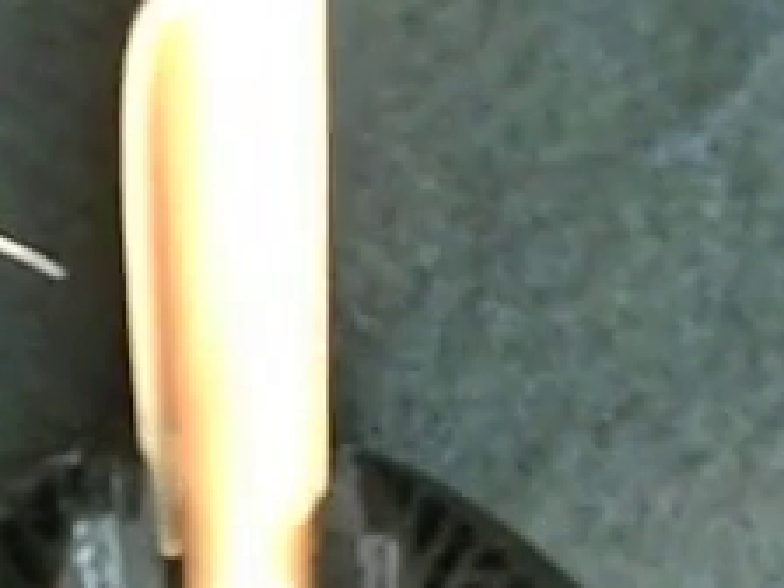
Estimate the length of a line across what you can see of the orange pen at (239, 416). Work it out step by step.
Real span ≈ 1.4 cm
Endpoints: (137, 418), (326, 415)
Apparent span = √((326 - 137)² + (418 - 415)²) = 189 px
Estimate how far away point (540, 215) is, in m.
0.114
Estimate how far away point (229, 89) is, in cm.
10.2
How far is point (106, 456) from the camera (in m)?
0.116
